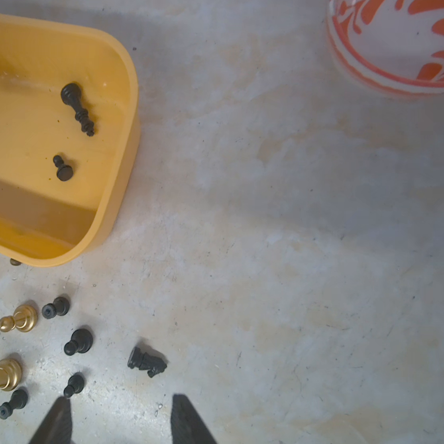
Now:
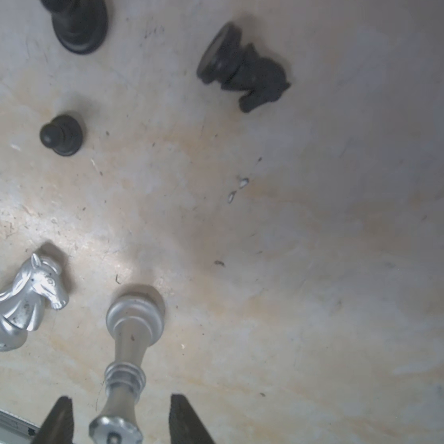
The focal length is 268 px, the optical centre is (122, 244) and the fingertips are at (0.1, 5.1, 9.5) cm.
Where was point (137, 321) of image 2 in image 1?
out of view
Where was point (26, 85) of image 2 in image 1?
[60, 361]
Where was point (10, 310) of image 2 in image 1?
out of view
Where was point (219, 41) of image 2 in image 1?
[132, 353]
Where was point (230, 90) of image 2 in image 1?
[142, 369]
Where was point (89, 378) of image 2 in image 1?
out of view
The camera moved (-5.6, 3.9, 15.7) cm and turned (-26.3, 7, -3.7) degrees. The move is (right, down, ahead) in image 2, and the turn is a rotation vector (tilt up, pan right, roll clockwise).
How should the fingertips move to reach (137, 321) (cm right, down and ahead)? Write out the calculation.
In image 1: out of view, so can't triangulate
Estimated depth ≈ 13.5 cm
Right of the camera ≈ 0.8 cm
Down from the camera ≈ 3.6 cm
From the fingertips = (right, down, depth) - fingertips = (0.8, 3.6, 13.5) - (0.1, 5.1, 9.5) = (0.7, -1.5, 4.0) cm
Between the fingers? no
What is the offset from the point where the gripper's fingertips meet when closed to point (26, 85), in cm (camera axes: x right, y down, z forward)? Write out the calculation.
In image 1: (60, 361)
Lens distortion: small, but non-square pixels can throw off triangulation
Estimated depth ≈ 11.4 cm
Right of the camera ≈ -4.1 cm
Down from the camera ≈ -6.3 cm
From the fingertips = (right, down, depth) - fingertips = (-4.1, -6.3, 11.4) - (0.1, 5.1, 9.5) = (-4.2, -11.4, 1.9) cm
Between the fingers? no
